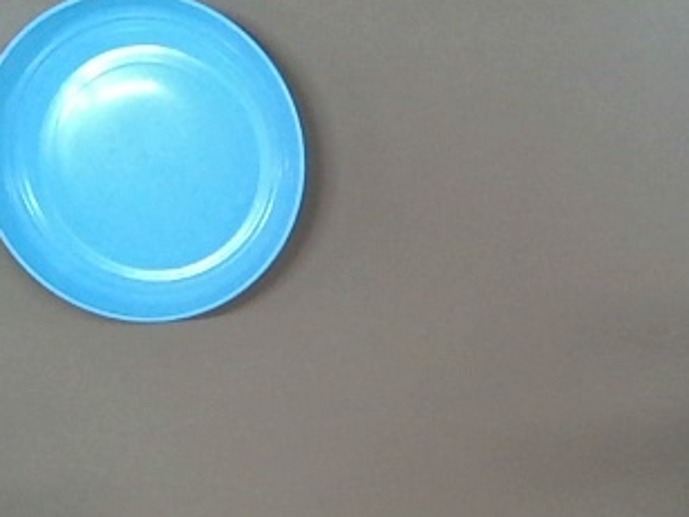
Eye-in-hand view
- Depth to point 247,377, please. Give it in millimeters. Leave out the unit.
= 578
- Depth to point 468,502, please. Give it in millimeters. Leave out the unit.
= 586
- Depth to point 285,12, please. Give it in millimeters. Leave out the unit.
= 546
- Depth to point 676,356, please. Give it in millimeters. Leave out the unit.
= 568
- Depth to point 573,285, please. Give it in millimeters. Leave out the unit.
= 563
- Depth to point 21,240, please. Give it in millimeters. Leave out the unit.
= 558
